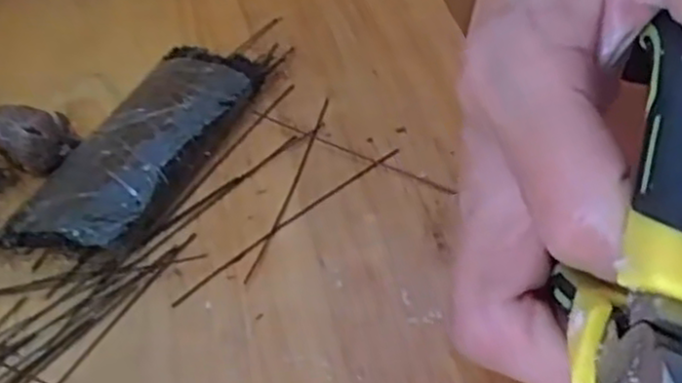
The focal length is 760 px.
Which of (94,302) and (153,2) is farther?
(153,2)

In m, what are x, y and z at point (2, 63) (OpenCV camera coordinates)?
(-0.148, -0.056, 0.342)

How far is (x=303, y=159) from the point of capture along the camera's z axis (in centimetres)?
28.1

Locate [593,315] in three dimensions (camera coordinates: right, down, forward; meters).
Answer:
(0.045, 0.022, 0.131)

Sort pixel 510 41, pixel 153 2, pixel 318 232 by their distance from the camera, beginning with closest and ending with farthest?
1. pixel 510 41
2. pixel 318 232
3. pixel 153 2

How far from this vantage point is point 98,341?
0.227 metres

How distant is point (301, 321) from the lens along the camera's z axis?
22.9 cm

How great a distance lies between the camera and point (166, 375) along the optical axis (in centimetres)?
21.8

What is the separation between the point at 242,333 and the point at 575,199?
0.122 m

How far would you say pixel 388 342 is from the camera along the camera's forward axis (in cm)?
22.1

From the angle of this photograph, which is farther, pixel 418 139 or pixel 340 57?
pixel 340 57

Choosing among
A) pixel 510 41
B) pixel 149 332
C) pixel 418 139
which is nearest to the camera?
pixel 510 41

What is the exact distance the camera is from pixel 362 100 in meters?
0.307

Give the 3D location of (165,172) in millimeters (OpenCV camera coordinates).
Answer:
(-60, -6, 265)

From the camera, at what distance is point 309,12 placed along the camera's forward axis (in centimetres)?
36.0

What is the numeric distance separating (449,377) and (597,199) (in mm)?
92

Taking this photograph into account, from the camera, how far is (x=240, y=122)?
296mm

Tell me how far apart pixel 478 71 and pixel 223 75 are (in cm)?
16.1

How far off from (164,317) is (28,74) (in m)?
0.160

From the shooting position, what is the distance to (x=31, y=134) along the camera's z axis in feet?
0.894

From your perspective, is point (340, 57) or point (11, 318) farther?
point (340, 57)

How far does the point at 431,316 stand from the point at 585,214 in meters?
0.098

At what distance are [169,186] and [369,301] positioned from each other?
0.274ft
